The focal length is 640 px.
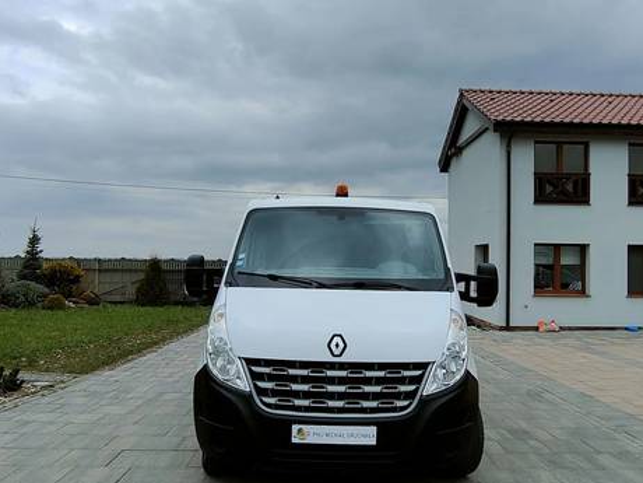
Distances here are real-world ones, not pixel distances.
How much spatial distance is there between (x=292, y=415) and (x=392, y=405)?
23.6 inches

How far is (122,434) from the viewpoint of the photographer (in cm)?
587

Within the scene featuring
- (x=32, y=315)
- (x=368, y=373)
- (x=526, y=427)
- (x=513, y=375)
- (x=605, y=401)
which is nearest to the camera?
(x=368, y=373)

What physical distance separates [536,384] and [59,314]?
596 inches

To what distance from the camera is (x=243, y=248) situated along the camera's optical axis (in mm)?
4962

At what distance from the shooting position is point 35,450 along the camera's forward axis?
5.37 m

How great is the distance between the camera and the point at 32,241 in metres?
30.0

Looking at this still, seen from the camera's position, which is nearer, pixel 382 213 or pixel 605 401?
pixel 382 213

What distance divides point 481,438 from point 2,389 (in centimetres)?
587

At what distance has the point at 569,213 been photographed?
1672 centimetres

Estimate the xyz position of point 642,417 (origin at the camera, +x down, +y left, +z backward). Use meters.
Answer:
(1.89, -3.44, -6.71)

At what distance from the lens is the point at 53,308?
71.6ft

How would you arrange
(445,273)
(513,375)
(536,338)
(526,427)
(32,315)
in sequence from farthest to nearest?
(32,315)
(536,338)
(513,375)
(526,427)
(445,273)

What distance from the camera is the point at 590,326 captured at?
1638 centimetres

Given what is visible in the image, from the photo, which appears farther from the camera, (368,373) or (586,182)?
(586,182)

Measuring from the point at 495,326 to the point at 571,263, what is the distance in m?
2.70

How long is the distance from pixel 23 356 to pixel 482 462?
28.0ft

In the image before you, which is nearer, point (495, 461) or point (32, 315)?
point (495, 461)

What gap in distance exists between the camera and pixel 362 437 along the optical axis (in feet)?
12.4

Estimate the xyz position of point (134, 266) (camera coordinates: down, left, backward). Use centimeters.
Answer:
(107, 787, -2752)

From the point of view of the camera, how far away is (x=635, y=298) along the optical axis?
1653 centimetres

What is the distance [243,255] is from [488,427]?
3.12m

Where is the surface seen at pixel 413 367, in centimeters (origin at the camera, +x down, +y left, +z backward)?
(77, -56, -388)
